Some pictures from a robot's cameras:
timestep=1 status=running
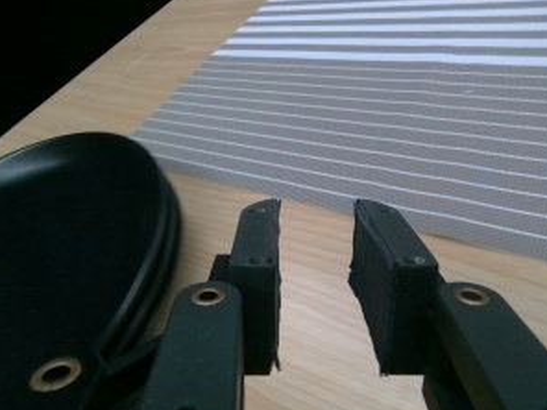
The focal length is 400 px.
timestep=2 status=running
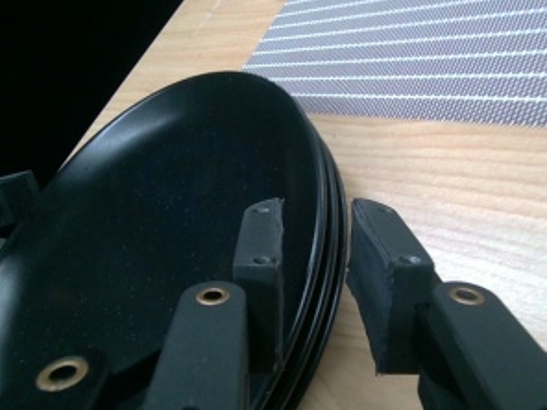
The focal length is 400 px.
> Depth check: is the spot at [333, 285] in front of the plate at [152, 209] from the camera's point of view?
yes
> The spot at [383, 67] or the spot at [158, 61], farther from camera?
The spot at [158, 61].
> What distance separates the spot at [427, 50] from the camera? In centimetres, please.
Around 20.0 centimetres.
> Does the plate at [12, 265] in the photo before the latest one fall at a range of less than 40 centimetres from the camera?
yes
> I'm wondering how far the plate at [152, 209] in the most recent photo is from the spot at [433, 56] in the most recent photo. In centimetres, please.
My estimate is 17.2 centimetres.
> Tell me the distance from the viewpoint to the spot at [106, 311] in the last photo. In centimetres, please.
The depth is 21.9 centimetres.
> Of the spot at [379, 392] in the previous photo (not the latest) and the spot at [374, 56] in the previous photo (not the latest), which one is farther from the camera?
The spot at [374, 56] in the previous photo (not the latest) is deeper.
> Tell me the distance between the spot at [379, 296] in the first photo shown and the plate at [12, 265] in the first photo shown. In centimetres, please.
About 26.0 centimetres apart.
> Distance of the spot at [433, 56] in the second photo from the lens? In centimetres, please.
19.6 centimetres.
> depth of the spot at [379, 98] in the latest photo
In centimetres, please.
Looks like 20.2 centimetres.
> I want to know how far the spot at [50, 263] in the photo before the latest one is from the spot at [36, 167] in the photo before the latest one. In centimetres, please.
Around 8.3 centimetres, point to point.
